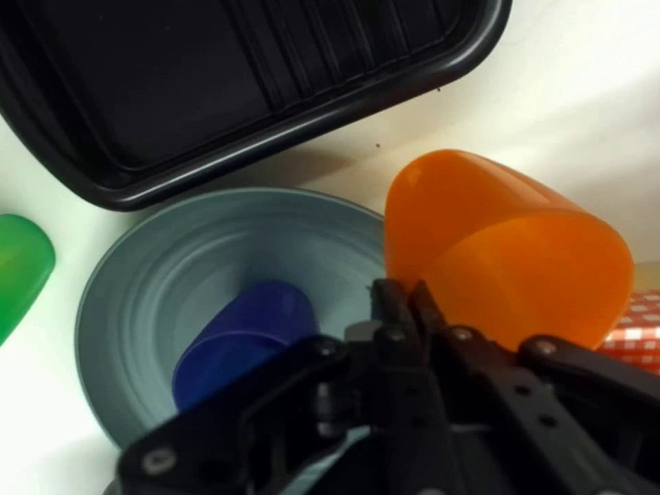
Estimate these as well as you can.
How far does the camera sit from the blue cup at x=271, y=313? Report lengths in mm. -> 252 mm
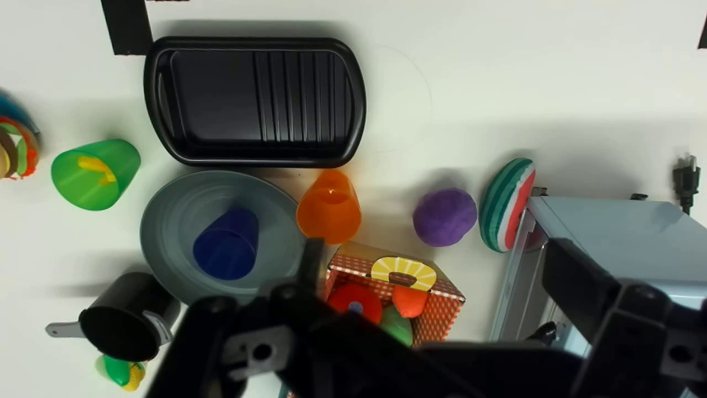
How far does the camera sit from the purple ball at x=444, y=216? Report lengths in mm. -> 498 mm
